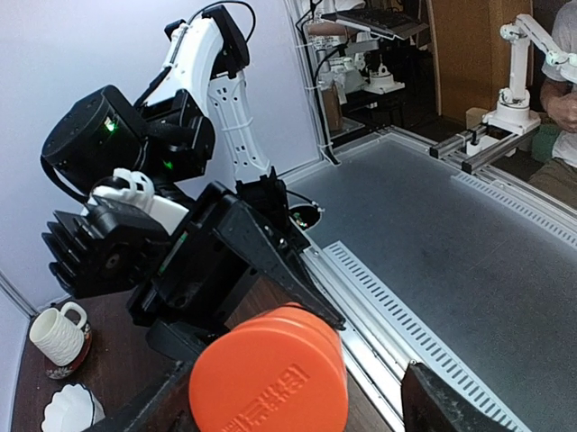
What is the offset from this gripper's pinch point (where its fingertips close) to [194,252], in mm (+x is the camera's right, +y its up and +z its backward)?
(-56, 38, -64)

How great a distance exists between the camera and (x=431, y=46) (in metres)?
2.440

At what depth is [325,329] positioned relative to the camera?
11.6cm

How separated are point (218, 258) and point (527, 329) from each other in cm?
43.3

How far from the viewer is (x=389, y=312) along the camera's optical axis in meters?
0.430

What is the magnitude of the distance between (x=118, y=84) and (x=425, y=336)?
2.492ft

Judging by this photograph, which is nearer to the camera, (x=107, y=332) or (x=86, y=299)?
(x=107, y=332)

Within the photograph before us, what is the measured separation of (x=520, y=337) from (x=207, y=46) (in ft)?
1.890

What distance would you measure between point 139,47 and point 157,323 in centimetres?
63.8

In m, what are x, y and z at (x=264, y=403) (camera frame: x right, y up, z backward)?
(-0.010, -0.053, -0.080)

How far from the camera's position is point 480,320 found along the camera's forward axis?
0.372 meters

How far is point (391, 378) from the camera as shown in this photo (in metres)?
0.350

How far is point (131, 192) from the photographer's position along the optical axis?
12.2 cm

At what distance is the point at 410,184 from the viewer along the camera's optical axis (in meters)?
0.669

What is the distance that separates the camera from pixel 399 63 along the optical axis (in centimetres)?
303.1

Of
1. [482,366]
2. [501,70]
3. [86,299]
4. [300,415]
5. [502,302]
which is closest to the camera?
[300,415]

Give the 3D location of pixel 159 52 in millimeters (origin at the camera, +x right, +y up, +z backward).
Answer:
(-304, 382, -550)

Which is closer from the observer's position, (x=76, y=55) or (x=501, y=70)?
(x=76, y=55)

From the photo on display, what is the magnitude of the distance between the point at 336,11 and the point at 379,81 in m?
0.715

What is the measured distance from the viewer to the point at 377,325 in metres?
0.419

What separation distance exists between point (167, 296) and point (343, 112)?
1.163 metres

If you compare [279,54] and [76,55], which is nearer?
[76,55]

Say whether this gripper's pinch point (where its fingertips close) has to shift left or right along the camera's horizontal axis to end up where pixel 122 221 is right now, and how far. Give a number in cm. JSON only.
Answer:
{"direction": "left", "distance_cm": 6.3}

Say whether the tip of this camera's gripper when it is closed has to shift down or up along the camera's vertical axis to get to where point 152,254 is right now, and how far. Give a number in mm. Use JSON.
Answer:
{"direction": "up", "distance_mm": 40}

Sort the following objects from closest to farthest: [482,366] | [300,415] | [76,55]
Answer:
[300,415] → [482,366] → [76,55]

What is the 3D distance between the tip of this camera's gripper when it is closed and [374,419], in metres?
0.303

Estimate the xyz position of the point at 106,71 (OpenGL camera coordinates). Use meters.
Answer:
(-0.416, 0.337, -0.517)
